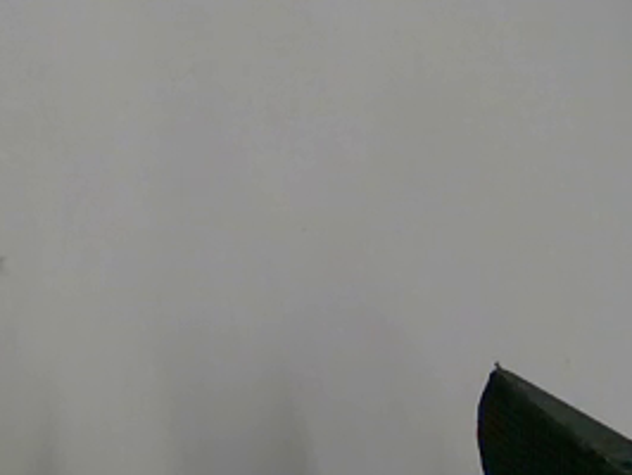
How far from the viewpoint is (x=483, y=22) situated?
1.068ft

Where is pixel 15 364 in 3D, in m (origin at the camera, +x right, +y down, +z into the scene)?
(-0.077, 0.033, 0.231)

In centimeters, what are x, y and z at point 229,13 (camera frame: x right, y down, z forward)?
(-2.9, -7.5, 31.3)

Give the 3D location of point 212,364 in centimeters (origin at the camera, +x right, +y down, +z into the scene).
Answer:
(-2.7, 3.3, 23.9)

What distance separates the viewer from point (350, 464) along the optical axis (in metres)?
0.23

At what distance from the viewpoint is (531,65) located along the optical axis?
1.038 feet

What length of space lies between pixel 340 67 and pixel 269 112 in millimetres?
31

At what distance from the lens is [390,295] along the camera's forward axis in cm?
25.9

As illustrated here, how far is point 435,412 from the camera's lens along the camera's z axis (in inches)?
9.48

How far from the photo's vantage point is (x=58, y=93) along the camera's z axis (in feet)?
0.93

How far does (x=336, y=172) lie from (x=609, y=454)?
180 mm

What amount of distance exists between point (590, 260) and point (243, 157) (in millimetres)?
104

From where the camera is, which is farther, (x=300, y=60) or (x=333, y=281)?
(x=300, y=60)

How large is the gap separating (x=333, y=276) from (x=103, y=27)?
117mm

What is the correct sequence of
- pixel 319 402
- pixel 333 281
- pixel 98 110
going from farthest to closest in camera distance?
pixel 98 110 > pixel 333 281 > pixel 319 402

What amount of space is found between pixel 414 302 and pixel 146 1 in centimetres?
13.8

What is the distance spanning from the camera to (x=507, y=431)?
140mm

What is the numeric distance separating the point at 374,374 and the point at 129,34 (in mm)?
139

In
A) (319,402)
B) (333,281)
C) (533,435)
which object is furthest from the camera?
(333,281)

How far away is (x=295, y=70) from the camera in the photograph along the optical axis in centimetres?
30.2

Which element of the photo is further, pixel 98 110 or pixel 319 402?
pixel 98 110

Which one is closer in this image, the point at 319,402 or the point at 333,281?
the point at 319,402

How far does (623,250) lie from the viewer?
0.28 meters
